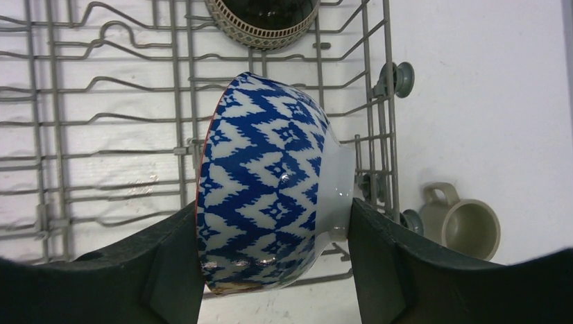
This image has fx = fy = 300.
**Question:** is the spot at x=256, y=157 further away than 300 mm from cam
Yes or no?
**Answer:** no

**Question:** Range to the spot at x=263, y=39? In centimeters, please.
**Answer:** 27.0

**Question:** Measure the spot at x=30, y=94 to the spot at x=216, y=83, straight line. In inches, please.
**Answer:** 6.2

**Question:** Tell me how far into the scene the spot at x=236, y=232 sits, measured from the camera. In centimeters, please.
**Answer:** 10.7

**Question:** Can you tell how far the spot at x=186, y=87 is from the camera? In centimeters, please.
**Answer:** 28.5

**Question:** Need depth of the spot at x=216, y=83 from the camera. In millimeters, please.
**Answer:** 291

